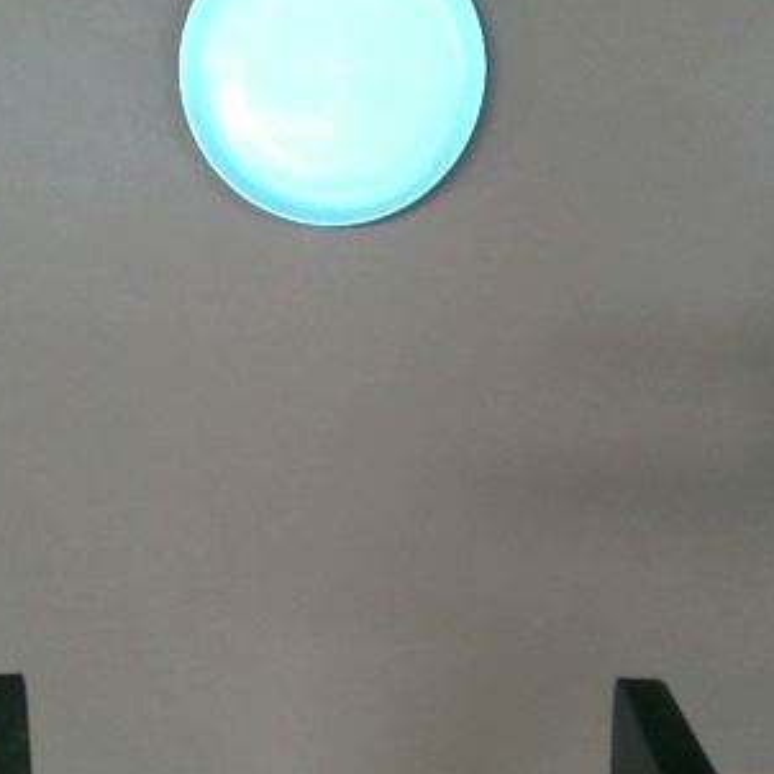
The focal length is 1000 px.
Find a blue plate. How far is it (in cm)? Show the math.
Location: (331, 39)
Edges: (180, 67), (485, 67)
Size in the image = 485 - 180 = 305 px
Actual size ≈ 18.5 cm
Depth = focal length * actual size / size in the image = 1000 * 18.5 / 305 = 60.7 cm
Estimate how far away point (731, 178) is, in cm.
61.3
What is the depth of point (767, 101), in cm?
60.5
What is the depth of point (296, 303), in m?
0.639
